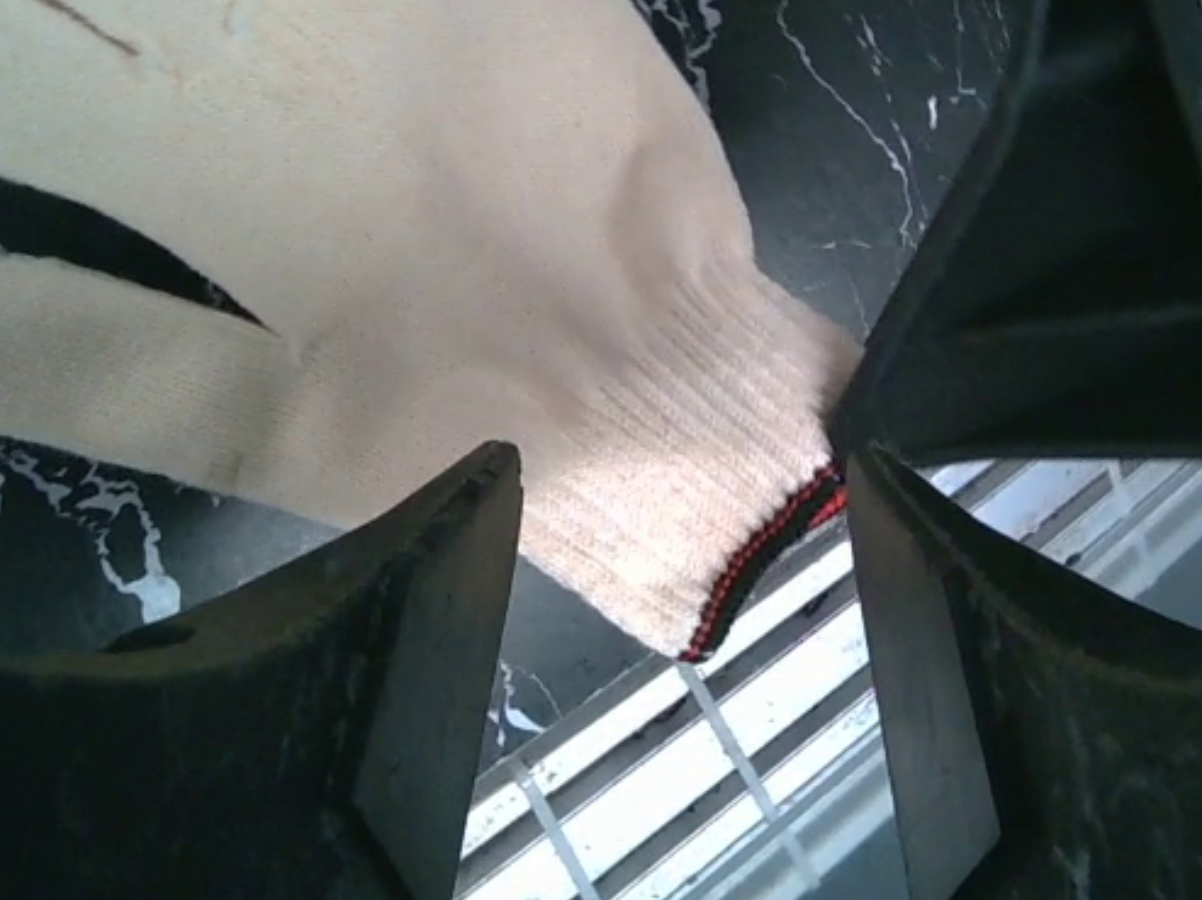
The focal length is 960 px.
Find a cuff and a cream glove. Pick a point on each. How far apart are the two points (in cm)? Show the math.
Cuff: at (692, 473), depth ≈ 18.8 cm
Cream glove: at (346, 71), depth ≈ 18.5 cm
Gap across the image ≈ 10.3 cm
Depth gap = 18.8 − 18.5 = 0.3 cm
Total distance = √(gap across the image² + depth gap²) = √(10.3² + 0.3²) = 10.3 cm
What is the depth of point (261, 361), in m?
0.183
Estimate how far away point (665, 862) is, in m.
0.254
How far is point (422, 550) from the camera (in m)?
0.098
